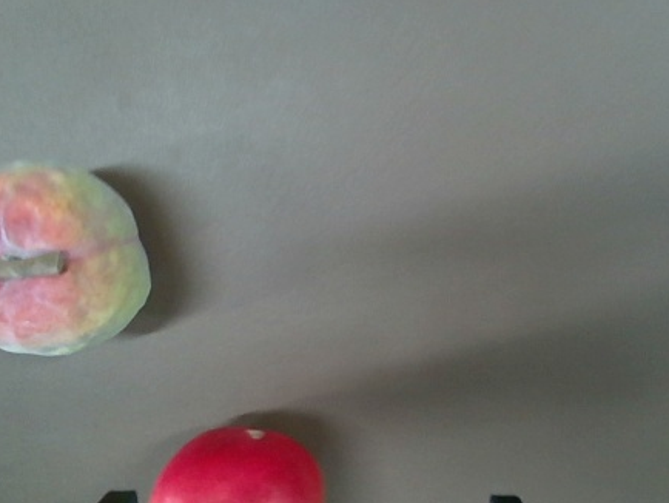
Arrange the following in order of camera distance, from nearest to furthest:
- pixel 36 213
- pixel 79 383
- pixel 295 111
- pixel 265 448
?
pixel 36 213 → pixel 265 448 → pixel 295 111 → pixel 79 383

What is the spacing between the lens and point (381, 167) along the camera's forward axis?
27.2 centimetres

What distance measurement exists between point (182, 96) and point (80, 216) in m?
0.079

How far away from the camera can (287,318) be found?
0.285 metres

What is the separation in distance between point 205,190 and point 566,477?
223 mm

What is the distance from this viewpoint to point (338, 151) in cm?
27.3

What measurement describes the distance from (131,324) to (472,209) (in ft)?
0.562

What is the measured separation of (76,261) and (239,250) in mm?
78

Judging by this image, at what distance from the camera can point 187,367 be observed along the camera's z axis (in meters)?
0.292

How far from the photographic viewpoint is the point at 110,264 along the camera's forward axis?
0.233 meters

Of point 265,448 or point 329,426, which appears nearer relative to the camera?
point 265,448

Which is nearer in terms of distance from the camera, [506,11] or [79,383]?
[506,11]

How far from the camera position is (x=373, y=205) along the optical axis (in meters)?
0.275

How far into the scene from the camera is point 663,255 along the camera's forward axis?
267 mm

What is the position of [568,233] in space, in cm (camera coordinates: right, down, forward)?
(10.7, -0.8, 26.9)

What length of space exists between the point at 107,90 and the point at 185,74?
0.121ft

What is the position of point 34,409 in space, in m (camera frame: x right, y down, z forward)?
(-0.152, 0.080, 0.302)

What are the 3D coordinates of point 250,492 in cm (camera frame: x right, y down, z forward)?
(-3.3, 9.6, 23.2)

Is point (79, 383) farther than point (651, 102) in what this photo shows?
Yes

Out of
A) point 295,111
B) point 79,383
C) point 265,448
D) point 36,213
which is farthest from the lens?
point 79,383

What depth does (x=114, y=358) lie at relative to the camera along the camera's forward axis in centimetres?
29.5

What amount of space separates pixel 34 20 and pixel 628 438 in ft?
1.106

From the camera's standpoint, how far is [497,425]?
11.15 inches
